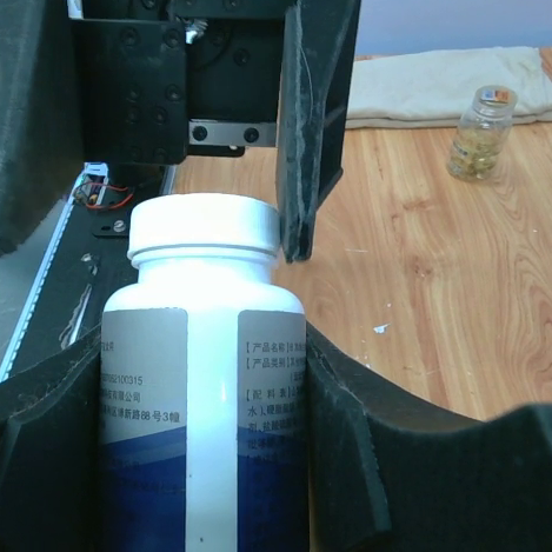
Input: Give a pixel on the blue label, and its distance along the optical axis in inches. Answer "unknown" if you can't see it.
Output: (145, 487), 3.5 inches
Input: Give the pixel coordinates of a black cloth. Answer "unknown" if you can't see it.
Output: unknown
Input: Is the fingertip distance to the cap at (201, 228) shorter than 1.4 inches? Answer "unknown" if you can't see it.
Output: no
